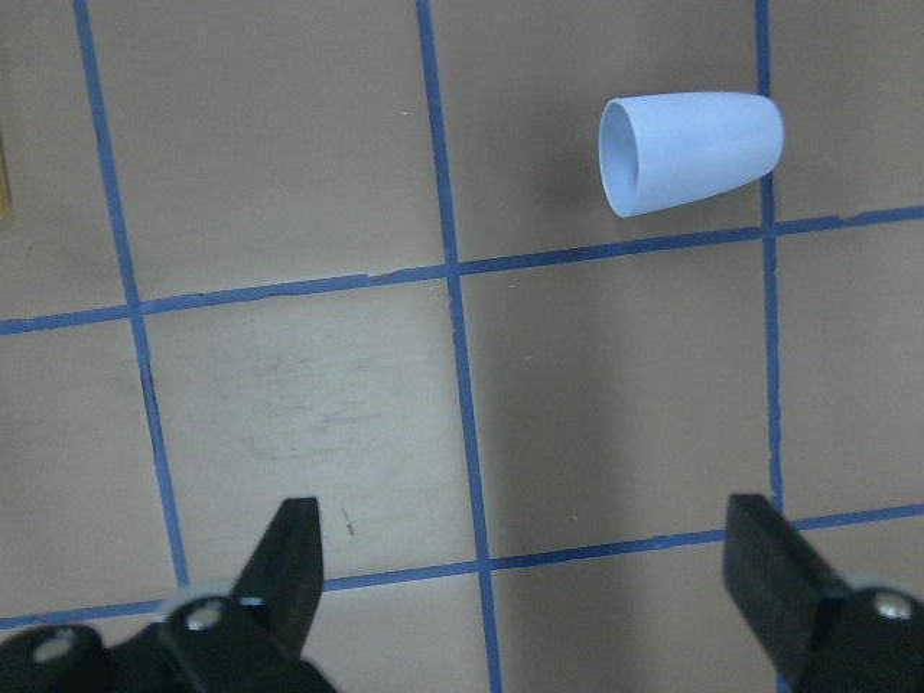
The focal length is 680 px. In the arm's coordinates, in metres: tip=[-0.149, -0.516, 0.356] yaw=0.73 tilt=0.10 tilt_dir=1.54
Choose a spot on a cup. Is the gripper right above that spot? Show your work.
Cup: pixel (674, 150)
Where the gripper would land: (468, 331)
Offset right in the image ≈ 0.131 m
Offset up in the image ≈ 0.121 m
Image right, in the arm's axes = (cos(yaw), sin(yaw)) = (cos(0.73), sin(0.73)) = (0.745, 0.667)
Image up, in the arm's axes = (-sin(yaw), cos(yaw)) = (-0.667, 0.745)
Move = offset right · image right + offset up · image up = 0.131 · (0.745, 0.667) + 0.121 · (-0.667, 0.745) = (0.017, 0.178) m
Goal = tip + move = (-0.149, -0.516) + (0.017, 0.178) = (-0.132, -0.338) m
Length of the move = √(0.017² + 0.178²) = 0.179 m
Lined up (within 0.02 m)? 0.179 ≥ 0.02, so no
